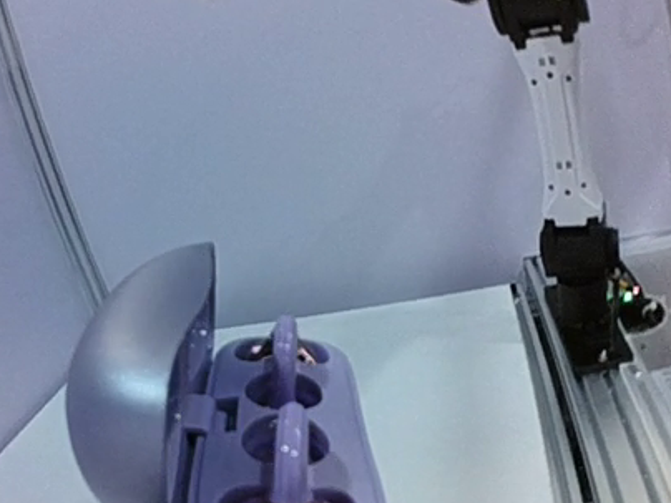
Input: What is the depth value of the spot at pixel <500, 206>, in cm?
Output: 81.3
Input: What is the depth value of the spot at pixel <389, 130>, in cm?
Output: 79.6
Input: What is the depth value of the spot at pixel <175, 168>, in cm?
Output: 86.6
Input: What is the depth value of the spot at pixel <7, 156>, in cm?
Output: 80.5
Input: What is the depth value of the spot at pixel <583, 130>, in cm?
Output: 51.3
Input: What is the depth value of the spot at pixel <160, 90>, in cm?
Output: 82.0
